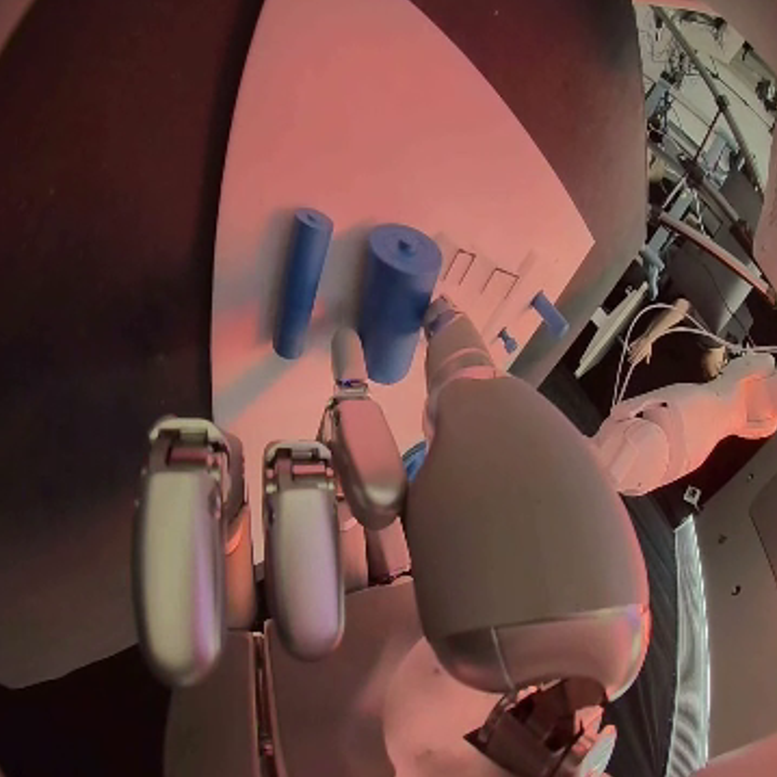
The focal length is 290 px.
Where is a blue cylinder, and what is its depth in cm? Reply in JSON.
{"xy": [403, 262], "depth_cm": 11.1}
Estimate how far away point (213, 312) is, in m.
0.095
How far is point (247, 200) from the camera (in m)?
0.078
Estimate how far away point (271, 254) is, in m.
0.097
